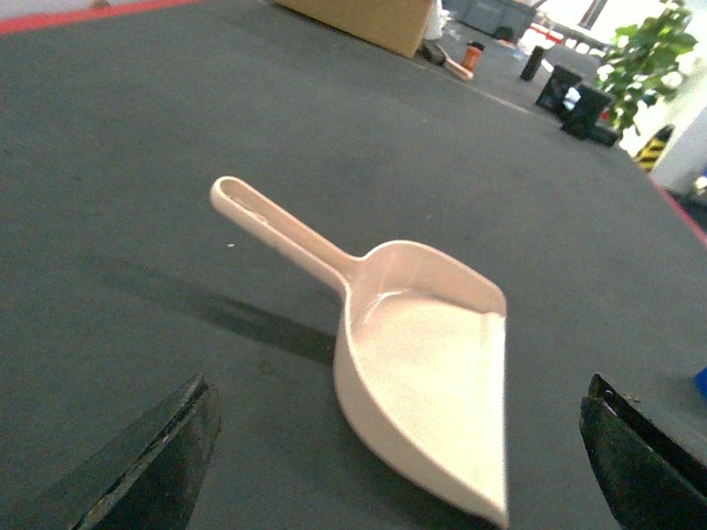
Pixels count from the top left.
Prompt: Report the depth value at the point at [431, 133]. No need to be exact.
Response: 93 cm

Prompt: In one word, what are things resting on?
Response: Table

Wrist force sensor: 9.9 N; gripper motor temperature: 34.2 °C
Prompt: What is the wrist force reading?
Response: The wrist force sensor reads 9.9 N.

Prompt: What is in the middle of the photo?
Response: It is a pale pink scoop with a handle.

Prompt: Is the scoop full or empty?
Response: It's empty.

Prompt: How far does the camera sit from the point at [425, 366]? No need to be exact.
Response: 39 cm

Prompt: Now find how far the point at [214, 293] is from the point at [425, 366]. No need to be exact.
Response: 19 cm

